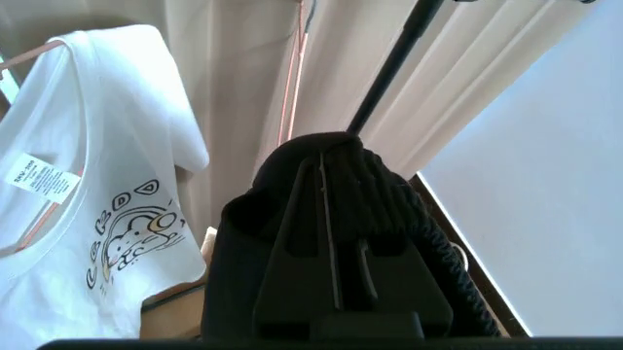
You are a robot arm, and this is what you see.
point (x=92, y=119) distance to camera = 31 centimeters
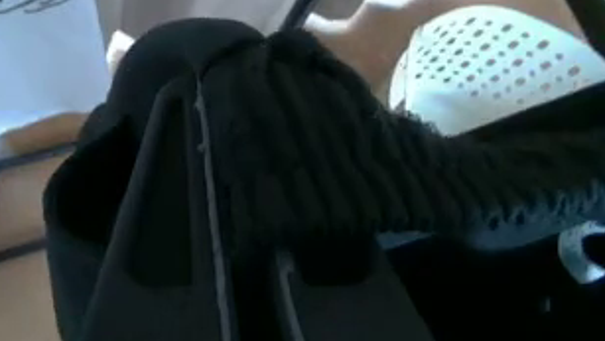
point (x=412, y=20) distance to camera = 154 centimeters
